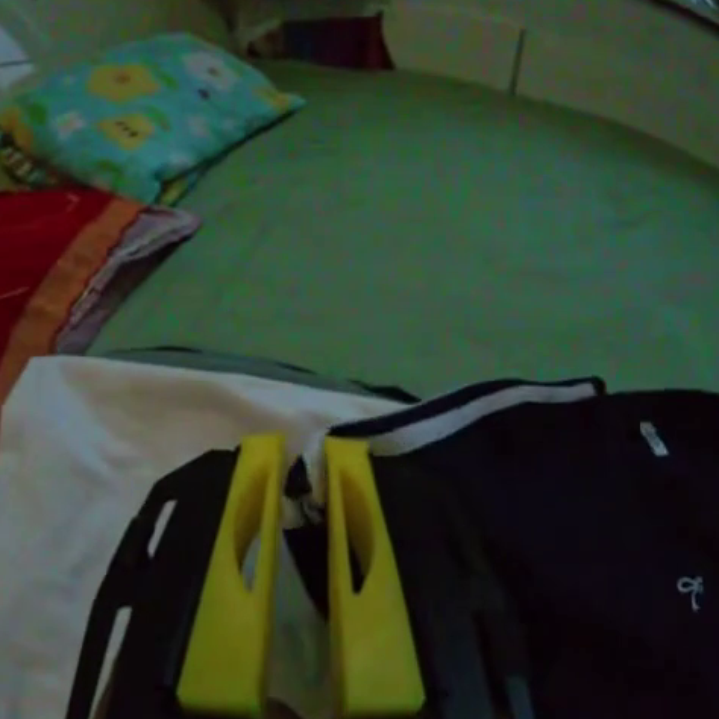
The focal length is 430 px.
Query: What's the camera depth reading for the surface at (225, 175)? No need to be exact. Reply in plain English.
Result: The camera sees the surface at (225, 175) at a depth of 0.82 metres.
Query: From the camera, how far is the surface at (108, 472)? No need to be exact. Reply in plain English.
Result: The surface at (108, 472) has a depth from the camera of 0.23 metres.
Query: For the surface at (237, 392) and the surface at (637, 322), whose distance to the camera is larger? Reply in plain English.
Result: Of the surface at (237, 392) and the surface at (637, 322), the more remote from the camera is the surface at (637, 322).
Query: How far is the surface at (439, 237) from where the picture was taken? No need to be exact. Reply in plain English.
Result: The camera sees the surface at (439, 237) at a depth of 0.68 metres.
